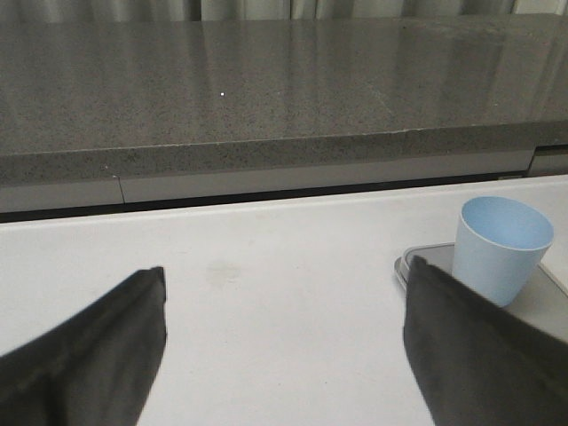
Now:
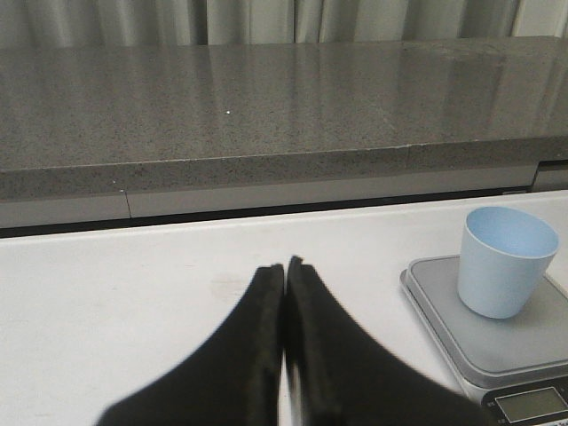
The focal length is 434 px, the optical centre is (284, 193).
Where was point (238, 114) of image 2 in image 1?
[232, 96]
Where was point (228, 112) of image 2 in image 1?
[222, 94]
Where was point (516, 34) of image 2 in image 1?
[516, 11]
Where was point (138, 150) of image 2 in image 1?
[131, 134]
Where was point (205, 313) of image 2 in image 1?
[200, 301]
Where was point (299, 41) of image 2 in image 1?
[295, 17]
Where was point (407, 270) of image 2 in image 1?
[402, 258]
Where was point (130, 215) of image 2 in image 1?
[123, 200]
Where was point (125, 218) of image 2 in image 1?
[118, 204]
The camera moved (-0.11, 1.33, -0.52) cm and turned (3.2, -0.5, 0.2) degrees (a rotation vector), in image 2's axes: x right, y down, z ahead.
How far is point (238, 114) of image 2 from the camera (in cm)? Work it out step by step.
In image 1: (232, 96)
Lens distortion: small
With the camera's turn undone = (232, 96) rotated by (-3.2, 0.5, -0.2) degrees = (236, 121)
Parallax in y = 121 - 114 = 7 px, too small to triangulate
Estimated depth ~ 67.0 cm
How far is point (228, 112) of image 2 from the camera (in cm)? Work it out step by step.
In image 1: (222, 94)
Lens distortion: small
With the camera's turn undone = (222, 94) rotated by (-3.2, 0.5, -0.2) degrees = (226, 120)
Parallax in y = 120 - 112 = 8 px, too small to triangulate
Estimated depth ~ 67.7 cm
